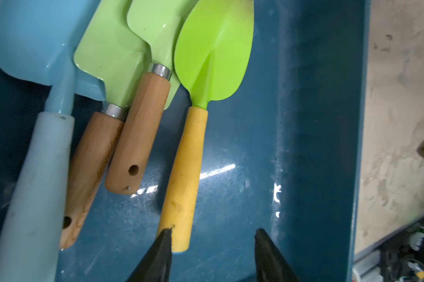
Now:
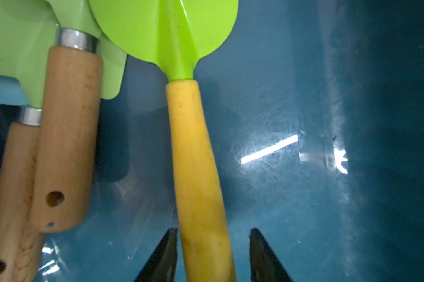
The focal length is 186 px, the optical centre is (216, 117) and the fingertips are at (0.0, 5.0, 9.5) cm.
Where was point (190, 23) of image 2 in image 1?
[214, 79]
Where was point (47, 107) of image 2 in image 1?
[143, 109]
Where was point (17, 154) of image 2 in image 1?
[102, 135]
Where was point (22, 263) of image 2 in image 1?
[79, 223]
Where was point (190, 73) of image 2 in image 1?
[206, 106]
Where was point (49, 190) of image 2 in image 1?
[132, 164]
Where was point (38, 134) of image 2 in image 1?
[121, 124]
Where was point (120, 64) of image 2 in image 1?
[174, 90]
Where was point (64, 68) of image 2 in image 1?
[155, 87]
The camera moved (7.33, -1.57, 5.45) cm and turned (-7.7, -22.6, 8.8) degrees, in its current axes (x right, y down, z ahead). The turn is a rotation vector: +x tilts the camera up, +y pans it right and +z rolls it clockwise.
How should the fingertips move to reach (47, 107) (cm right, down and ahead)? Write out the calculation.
Match in image 1: (143, 109)
Lens distortion: small
Without the rotation = (143, 109) rotated by (7.7, 22.6, -8.8) degrees = (217, 90)
Parallax in x = 217 − 47 = 170 px
Pixels from centre = 217 − 216 = 1 px
Depth = (focal length × move right − pixels from centre × move ahead) / parallax = (186 × 7.33 − 1 × 5.45) / 170 = (1363.38 − 5.45) / 170 = 1357.93 / 170 = 8.0 cm
Right of the camera = (x − centre x) × depth / focal length = (47 − 216) × 8.0 / 186 = -7.3 cm
Down from the camera = (y − centre y) × depth / focal length = (107 − 117) × 8.0 / 186 = -0.4 cm
From the fingertips = (right, down, depth) − fingertips = (-7.3, -0.4, 8.0) − (0.0, 5.0, 9.5) = (-7.3, -5.4, -1.5) cm
Between the fingers? no
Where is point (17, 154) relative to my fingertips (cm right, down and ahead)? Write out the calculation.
Match in image 1: (102, 135)
Lens distortion: small
Without the rotation = (102, 135) rotated by (7.7, 22.6, -8.8) degrees = (189, 119)
Parallax in x = 189 − 17 = 172 px
Pixels from centre = 189 − 216 = -27 px
Depth = (focal length × move right − pixels from centre × move ahead) / parallax = (186 × 7.33 − (-27) × 5.45) / 172 = (1363.38 − (-147.15)) / 172 = 1510.53 / 172 = 8.8 cm
Right of the camera = (x − centre x) × depth / focal length = (17 − 216) × 8.8 / 186 = -9.4 cm
Down from the camera = (y − centre y) × depth / focal length = (154 − 117) × 8.8 / 186 = 1.8 cm
From the fingertips = (right, down, depth) − fingertips = (-9.4, 1.8, 8.8) − (0.0, 5.0, 9.5) = (-9.4, -3.2, -0.7) cm
Between the fingers? no
